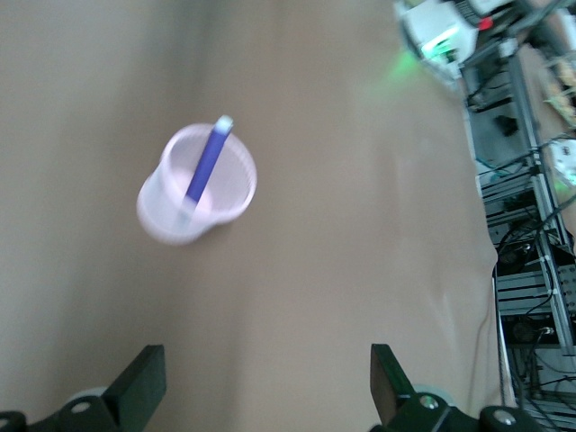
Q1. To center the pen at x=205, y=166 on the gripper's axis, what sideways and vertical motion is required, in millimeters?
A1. In gripper coordinates, pointing the fingers straight at the pen at x=205, y=166 calls for a shift of 64 mm to the left and 96 mm up.

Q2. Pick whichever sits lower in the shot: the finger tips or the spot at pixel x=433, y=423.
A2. In the shot, the spot at pixel x=433, y=423 appears lower than the finger tips.

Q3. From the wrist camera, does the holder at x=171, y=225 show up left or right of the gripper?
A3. Left for the holder at x=171, y=225.

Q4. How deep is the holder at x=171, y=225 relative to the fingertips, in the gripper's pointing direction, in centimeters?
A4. 19.1 cm in the pointing direction.

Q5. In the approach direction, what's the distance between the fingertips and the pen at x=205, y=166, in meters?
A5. Around 0.147 m forward.

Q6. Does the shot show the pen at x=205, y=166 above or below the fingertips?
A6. The pen at x=205, y=166 appears above the fingertips in the shot.

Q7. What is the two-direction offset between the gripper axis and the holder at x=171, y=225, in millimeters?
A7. It's 110 mm to the left and 40 mm up in the gripper's frame.

